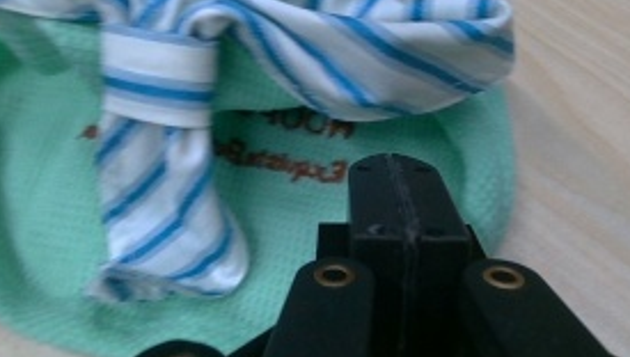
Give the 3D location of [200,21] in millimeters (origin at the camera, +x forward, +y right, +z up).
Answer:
(106, -24, 34)

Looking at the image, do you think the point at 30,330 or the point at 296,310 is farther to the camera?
the point at 30,330

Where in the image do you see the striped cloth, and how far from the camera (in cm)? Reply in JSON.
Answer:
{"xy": [312, 10], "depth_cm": 11.1}

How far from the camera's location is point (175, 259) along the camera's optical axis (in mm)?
128

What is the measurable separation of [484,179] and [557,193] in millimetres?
26

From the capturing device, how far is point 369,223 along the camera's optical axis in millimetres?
76

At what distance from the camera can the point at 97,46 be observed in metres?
0.12

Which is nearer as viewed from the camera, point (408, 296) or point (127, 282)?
point (408, 296)

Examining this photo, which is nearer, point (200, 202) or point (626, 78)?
point (200, 202)

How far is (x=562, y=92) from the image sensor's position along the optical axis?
0.15 metres

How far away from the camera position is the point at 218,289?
13.1cm

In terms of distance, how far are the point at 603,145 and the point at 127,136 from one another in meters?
0.13

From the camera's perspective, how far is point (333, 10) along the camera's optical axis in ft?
0.36

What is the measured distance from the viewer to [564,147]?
0.468 feet

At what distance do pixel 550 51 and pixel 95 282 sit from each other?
0.15 m

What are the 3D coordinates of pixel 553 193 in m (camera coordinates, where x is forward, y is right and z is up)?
(0.137, 0.067, -0.004)

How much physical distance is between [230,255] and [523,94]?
0.10 metres

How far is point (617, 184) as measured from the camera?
5.34 inches
